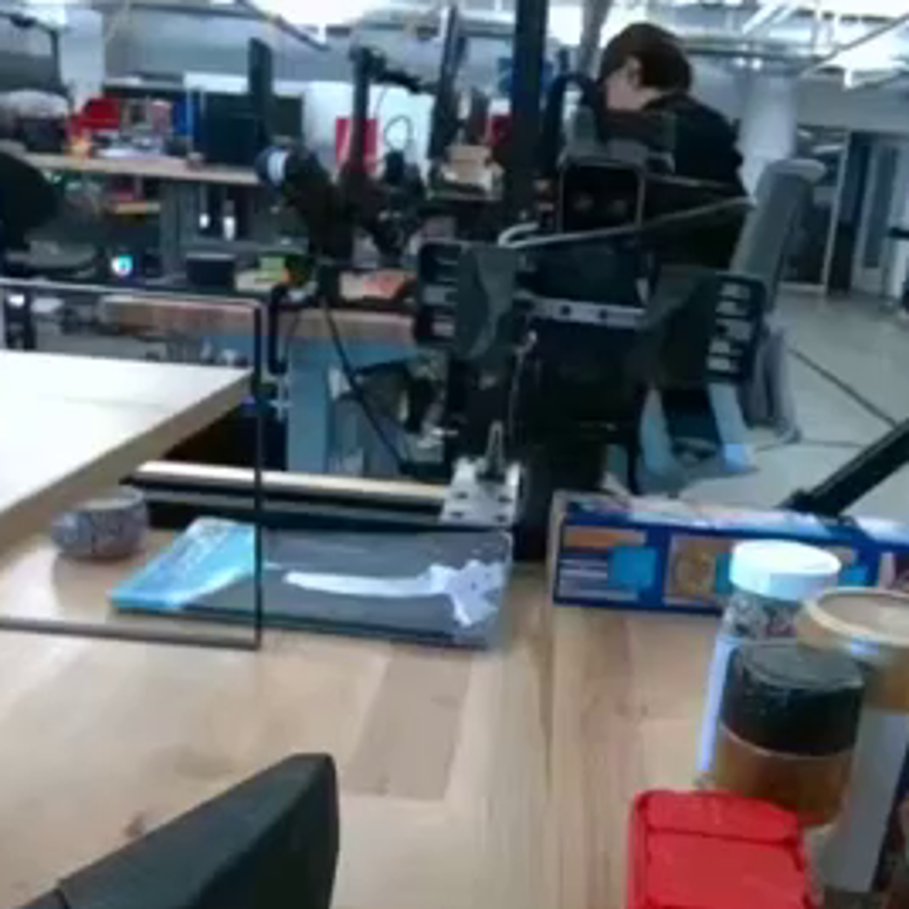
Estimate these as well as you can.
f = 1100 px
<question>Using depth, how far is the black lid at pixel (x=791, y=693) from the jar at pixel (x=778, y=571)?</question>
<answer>About 8.2 cm.</answer>
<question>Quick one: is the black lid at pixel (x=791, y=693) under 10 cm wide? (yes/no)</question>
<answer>Yes.</answer>
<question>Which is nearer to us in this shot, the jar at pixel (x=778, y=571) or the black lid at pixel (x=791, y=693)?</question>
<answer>The black lid.</answer>
